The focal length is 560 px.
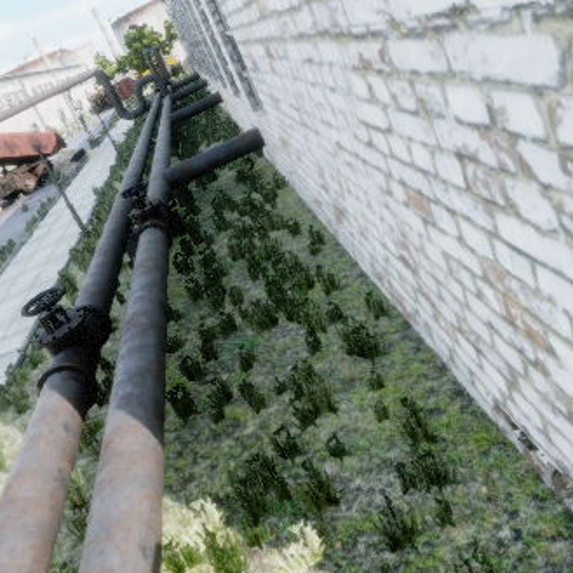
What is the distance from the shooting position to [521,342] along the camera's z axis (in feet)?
12.4

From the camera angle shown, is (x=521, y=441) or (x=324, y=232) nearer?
(x=521, y=441)

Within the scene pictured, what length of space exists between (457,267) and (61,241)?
16.8 metres

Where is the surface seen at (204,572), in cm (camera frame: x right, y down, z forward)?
(-76, 249, 522)

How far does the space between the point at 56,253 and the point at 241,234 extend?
27.6 feet

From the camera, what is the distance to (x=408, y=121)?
3.69m

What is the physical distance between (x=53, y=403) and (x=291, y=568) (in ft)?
9.96

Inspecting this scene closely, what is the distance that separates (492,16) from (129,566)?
3898mm

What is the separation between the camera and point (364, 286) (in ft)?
27.2

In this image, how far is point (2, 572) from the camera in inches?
167

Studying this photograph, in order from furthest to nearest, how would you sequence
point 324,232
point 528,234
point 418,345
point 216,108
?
1. point 216,108
2. point 324,232
3. point 418,345
4. point 528,234

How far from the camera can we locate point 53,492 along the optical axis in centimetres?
512

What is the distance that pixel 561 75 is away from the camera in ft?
6.65

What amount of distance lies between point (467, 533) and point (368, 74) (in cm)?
354

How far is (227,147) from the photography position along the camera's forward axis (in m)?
14.9

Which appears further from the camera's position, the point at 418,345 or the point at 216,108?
the point at 216,108

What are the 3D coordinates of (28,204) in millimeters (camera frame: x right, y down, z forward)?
(-14405, -4592, 29250)

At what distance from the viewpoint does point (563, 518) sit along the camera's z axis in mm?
4541

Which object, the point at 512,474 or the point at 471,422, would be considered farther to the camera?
the point at 471,422

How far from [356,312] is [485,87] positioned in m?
5.39

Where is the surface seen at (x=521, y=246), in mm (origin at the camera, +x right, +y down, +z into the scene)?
(1196, -230, 3052)

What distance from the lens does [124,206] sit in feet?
44.1

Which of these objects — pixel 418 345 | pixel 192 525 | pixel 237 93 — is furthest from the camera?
pixel 237 93
